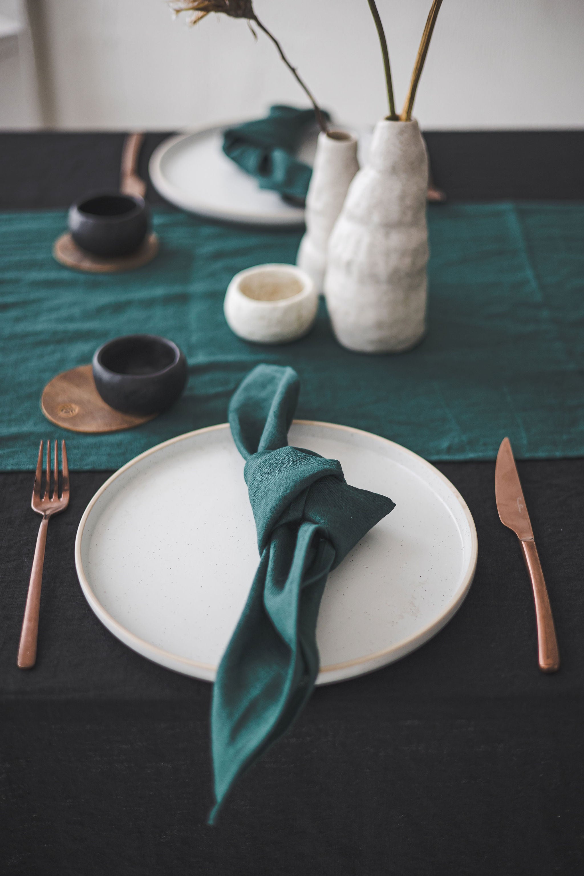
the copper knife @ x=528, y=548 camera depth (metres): 0.713
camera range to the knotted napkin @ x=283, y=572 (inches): 25.8
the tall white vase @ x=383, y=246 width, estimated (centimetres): 8.2
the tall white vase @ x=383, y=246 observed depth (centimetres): 87.4
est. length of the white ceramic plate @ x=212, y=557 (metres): 0.267
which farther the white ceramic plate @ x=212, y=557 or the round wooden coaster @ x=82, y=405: round wooden coaster
